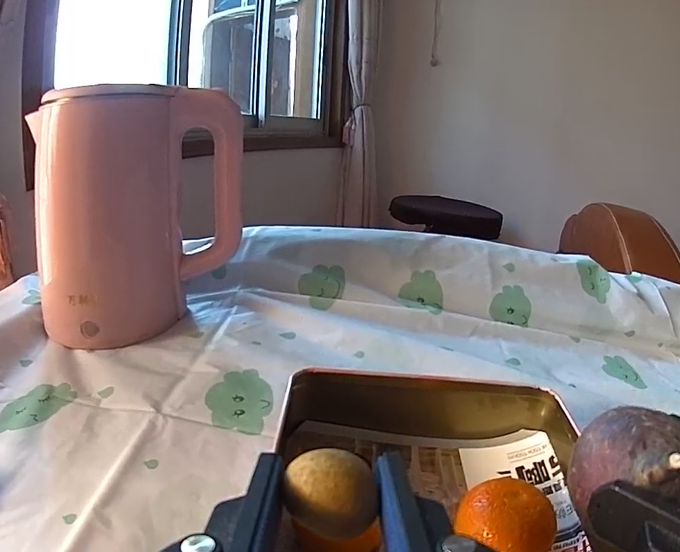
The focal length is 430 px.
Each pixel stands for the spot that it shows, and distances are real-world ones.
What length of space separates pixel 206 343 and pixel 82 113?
0.688ft

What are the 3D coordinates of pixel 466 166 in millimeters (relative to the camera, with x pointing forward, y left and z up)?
(2417, -746, 677)

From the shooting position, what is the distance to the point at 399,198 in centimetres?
222.8

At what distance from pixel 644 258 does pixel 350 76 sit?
1.715 metres

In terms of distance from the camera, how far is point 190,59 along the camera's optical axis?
4.272ft

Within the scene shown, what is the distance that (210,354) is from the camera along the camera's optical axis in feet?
1.013

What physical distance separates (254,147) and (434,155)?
4.109 feet

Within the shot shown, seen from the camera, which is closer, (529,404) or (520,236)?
(529,404)

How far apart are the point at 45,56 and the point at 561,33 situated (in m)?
2.475

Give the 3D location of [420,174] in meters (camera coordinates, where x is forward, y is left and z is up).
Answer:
(2.530, -0.487, 0.637)

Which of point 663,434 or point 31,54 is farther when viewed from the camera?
point 31,54

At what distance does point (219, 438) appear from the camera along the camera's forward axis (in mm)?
220

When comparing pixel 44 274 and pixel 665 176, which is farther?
pixel 665 176

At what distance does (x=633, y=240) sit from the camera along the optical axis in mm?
1203

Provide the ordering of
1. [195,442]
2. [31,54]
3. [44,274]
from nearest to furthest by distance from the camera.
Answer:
[195,442] < [44,274] < [31,54]

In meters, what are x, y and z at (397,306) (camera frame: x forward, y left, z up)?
(0.387, -0.053, -0.027)

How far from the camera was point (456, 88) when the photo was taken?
2.309 m

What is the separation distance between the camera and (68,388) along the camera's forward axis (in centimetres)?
25.1

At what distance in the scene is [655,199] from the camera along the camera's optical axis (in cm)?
198.1

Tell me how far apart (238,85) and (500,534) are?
1.856 meters

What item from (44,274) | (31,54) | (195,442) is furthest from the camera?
(31,54)

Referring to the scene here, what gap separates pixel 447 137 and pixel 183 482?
2528 mm

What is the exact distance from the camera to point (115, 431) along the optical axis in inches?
8.45
